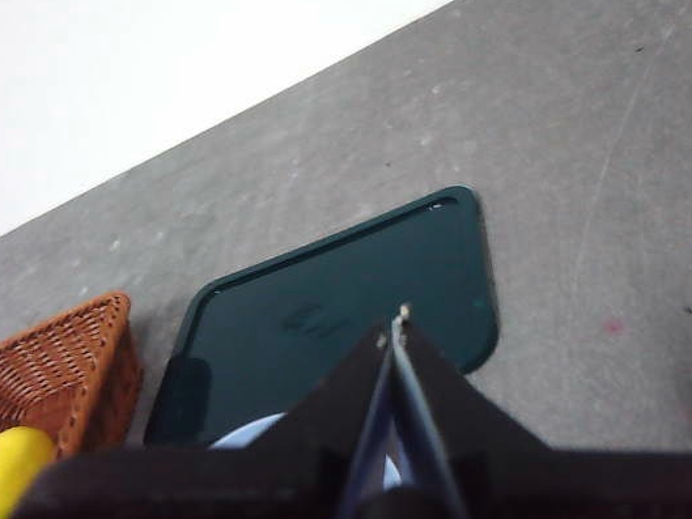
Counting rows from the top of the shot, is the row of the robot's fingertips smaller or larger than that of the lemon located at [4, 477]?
Smaller
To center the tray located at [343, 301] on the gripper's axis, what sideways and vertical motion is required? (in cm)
Left: 3.5 centimeters, down: 13.2 centimeters
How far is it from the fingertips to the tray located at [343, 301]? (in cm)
29.7 centimeters
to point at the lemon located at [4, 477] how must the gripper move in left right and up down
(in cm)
Left: 24.9 centimeters, down: 21.8 centimeters
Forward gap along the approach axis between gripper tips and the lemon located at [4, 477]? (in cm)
18.8 centimeters
